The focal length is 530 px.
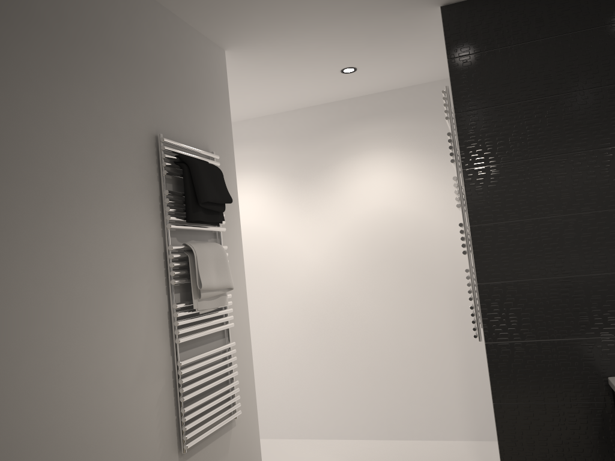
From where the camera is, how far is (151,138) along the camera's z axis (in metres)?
2.19

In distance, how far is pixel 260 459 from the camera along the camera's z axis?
2742mm

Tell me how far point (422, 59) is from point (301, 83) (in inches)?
31.9

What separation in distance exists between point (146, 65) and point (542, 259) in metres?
1.96

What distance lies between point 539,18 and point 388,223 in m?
1.78

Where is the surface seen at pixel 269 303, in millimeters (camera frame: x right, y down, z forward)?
(-300, 712, 4187)

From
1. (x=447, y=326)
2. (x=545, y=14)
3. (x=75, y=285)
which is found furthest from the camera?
(x=447, y=326)

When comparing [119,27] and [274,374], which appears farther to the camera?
[274,374]

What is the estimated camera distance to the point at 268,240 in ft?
13.9

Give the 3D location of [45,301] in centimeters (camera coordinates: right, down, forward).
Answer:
(-78, 26, 158)

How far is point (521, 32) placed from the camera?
2.56m

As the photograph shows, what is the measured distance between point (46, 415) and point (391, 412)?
9.17 ft

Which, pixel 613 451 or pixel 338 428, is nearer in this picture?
pixel 613 451

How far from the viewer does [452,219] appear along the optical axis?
12.3ft

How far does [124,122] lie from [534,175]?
1.84 metres

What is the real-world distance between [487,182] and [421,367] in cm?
174

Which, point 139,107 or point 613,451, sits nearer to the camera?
point 139,107

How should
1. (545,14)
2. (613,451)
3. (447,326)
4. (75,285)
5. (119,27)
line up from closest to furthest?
1. (75,285)
2. (119,27)
3. (613,451)
4. (545,14)
5. (447,326)

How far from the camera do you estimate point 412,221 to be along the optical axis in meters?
3.85

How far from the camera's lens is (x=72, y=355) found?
1649mm

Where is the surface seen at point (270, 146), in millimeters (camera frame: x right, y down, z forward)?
(-296, -536, 4265)

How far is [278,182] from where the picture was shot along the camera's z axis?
4221 millimetres

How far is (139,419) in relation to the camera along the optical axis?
1.90m
